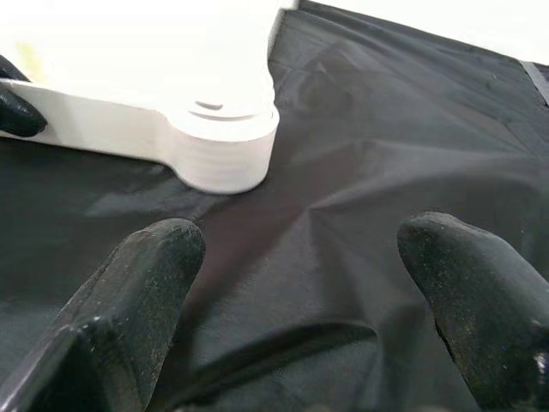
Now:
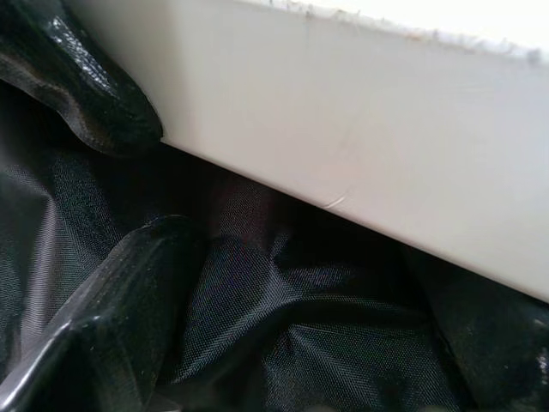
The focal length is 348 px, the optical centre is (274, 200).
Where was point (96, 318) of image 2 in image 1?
on the gripper
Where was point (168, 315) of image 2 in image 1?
on the gripper
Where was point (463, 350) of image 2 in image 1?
on the gripper
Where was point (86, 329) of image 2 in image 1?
on the gripper
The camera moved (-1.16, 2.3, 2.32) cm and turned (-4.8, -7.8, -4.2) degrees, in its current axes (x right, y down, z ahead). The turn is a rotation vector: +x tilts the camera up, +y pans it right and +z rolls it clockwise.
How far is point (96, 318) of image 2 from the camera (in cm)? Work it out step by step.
In image 1: it moves with the camera, so can't triangulate
Depth ≈ 5.5 cm
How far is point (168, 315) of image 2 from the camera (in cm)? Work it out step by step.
In image 1: it moves with the camera, so can't triangulate
Depth ≈ 7.8 cm
